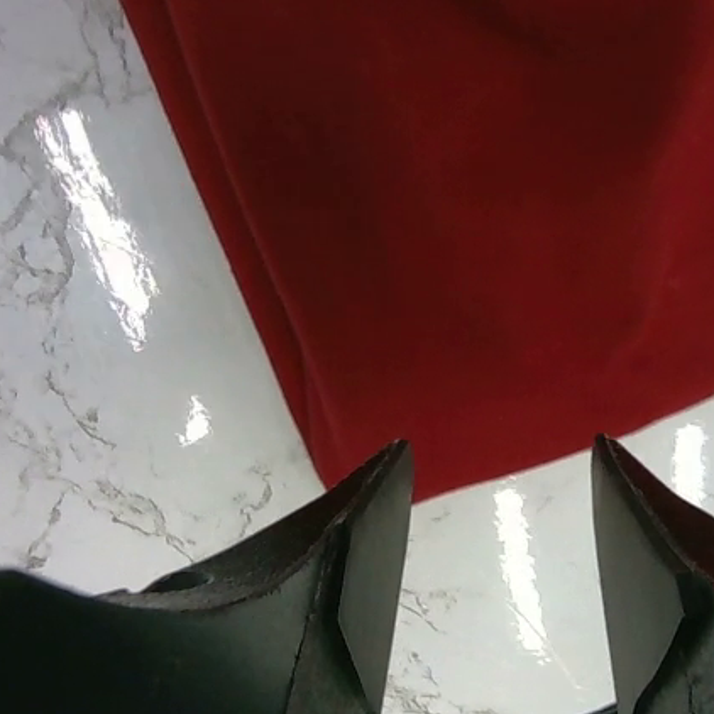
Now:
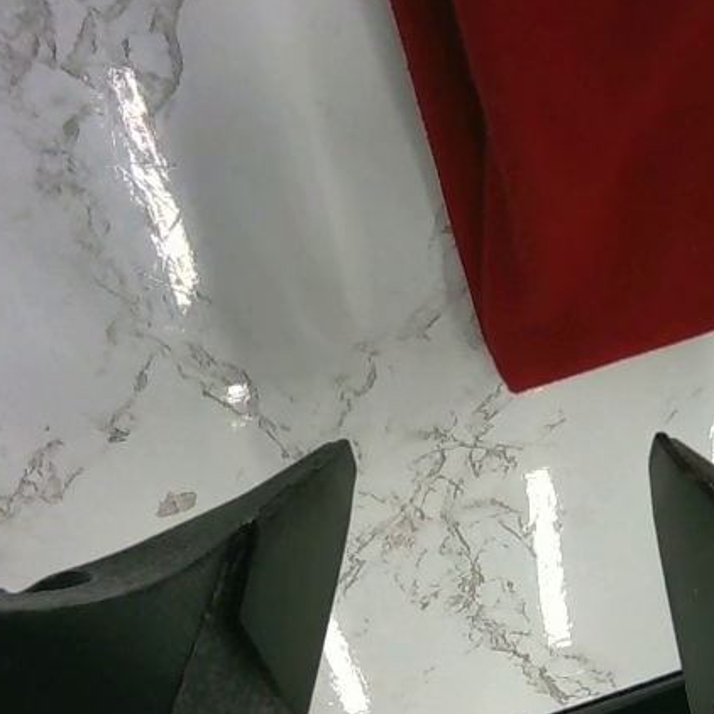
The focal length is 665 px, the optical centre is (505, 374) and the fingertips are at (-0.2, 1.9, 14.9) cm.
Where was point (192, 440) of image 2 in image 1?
[105, 560]
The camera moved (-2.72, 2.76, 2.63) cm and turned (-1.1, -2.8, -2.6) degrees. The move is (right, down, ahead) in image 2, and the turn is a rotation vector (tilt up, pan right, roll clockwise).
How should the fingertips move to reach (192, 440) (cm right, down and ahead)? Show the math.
Same point in image 1: (105, 560)
Lens distortion: small
Without the rotation = (105, 560) rotated by (1.1, 2.8, 2.6) degrees = (142, 524)
Shift in y = 524 - 440 = 84 px
Pixels from centre = 524 - 374 = 150 px
Depth = (focal length · move down - pixels from centre · move ahead) / shift = (665 · 2.76 - 150 · 2.63) / 84 = (1835.4 - 394.5) / 84 = 1440.9 / 84 = 17.2 cm
Right of the camera = (x - centre x) · depth / focal length = (192 - 505) · 17.2 / 665 = -8.1 cm
Down from the camera = (y - centre y) · depth / focal length = (440 - 374) · 17.2 / 665 = 1.7 cm
From the fingertips = (right, down, depth) - fingertips = (-8.1, 1.7, 17.2) - (-0.2, 1.9, 14.9) = (-7.9, -0.2, 2.3) cm
If I closed now, would that point be between the fingertips? no
